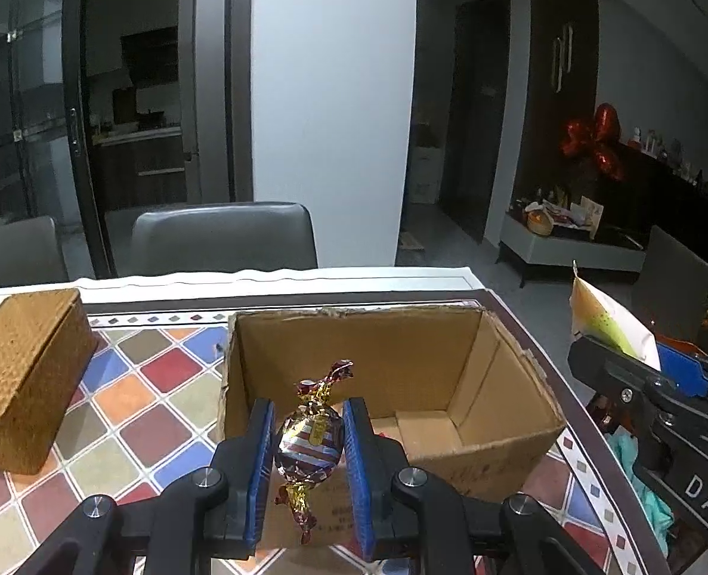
lens-to-point at (180, 212) distance (cm): 65.6
lens-to-point at (146, 351) distance (cm): 44.8
lens-to-point at (265, 272) distance (cm): 66.5
lens-to-point at (342, 178) distance (cm): 136.7
lens-to-point at (330, 234) distance (cm): 147.9
lens-to-point at (482, 99) distance (cm): 263.3
the point at (358, 77) observed depth (cm): 117.7
d(the point at (482, 99), the point at (358, 77)) (cm): 196.9
